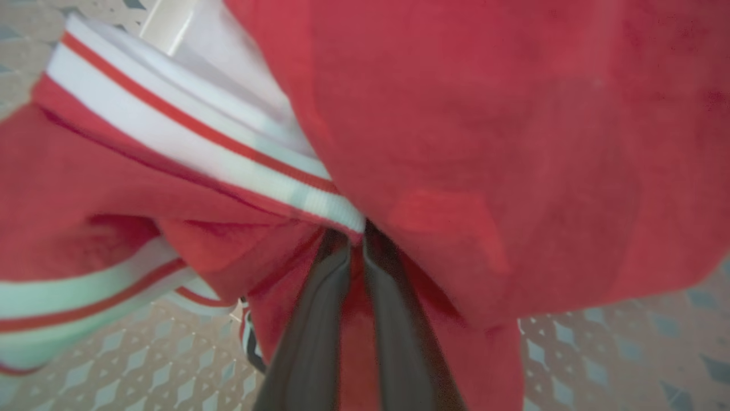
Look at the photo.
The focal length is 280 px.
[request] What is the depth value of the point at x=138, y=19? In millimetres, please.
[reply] around 111 millimetres
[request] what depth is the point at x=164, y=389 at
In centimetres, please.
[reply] around 12.6 centimetres
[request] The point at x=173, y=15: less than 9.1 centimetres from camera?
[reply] no
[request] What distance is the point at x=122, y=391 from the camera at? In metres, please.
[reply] around 0.114 metres
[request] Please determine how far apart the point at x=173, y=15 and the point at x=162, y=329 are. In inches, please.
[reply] around 5.9 inches
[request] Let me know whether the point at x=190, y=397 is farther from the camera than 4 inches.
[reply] yes
